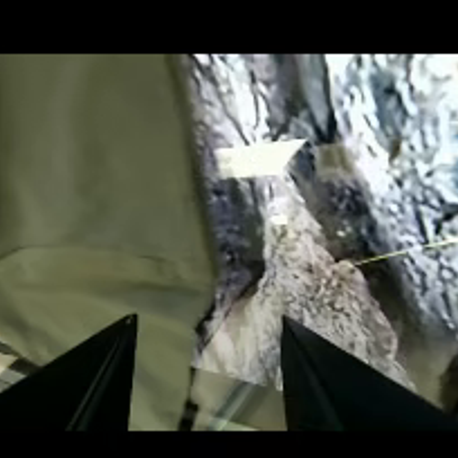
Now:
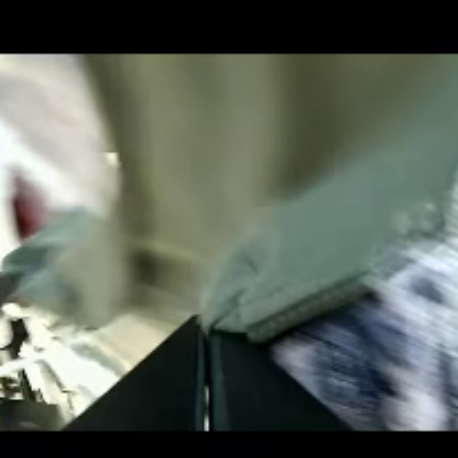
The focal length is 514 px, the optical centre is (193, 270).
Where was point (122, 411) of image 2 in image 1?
on the gripper
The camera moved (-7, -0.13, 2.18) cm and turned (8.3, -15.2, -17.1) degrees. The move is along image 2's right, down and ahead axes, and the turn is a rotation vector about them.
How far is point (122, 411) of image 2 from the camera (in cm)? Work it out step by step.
In image 1: it moves with the camera, so can't triangulate
Depth by eye ≈ 10.3 cm
